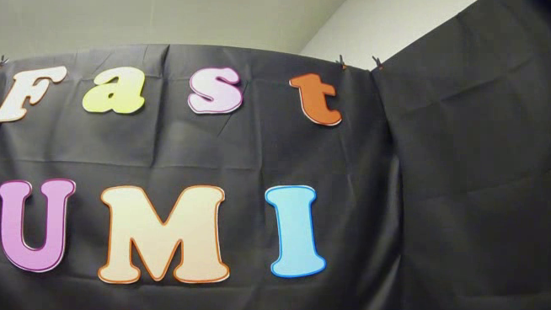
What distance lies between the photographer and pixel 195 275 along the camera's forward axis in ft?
1.988

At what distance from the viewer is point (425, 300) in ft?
2.357

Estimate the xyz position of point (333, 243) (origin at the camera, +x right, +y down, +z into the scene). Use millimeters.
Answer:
(187, 294, 773)

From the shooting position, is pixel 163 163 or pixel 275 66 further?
pixel 275 66

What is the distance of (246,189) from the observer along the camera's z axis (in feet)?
2.499

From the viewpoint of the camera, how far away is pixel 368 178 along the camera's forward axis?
0.922 m

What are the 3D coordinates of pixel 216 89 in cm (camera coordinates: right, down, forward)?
(-19.6, -26.5, 90.9)

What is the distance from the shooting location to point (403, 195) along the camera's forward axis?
95.4cm

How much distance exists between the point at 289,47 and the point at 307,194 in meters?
2.068

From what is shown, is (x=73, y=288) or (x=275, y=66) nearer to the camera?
(x=73, y=288)

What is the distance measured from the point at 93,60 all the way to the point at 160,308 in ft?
3.352

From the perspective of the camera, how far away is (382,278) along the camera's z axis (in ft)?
2.676

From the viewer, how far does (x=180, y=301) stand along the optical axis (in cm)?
56.6

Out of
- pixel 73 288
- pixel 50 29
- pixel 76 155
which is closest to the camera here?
pixel 73 288

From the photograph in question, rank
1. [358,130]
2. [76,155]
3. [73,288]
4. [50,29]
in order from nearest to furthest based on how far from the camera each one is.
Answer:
[73,288] → [76,155] → [358,130] → [50,29]

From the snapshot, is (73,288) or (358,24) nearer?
(73,288)

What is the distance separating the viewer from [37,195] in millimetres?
511

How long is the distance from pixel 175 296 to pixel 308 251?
0.403 m

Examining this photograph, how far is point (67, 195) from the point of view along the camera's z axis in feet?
1.839

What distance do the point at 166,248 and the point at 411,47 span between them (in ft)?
4.334

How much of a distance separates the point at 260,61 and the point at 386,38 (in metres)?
0.843

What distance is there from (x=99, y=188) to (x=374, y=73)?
128.0 cm

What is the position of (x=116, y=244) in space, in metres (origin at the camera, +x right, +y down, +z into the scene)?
(-0.408, 0.258, 0.572)
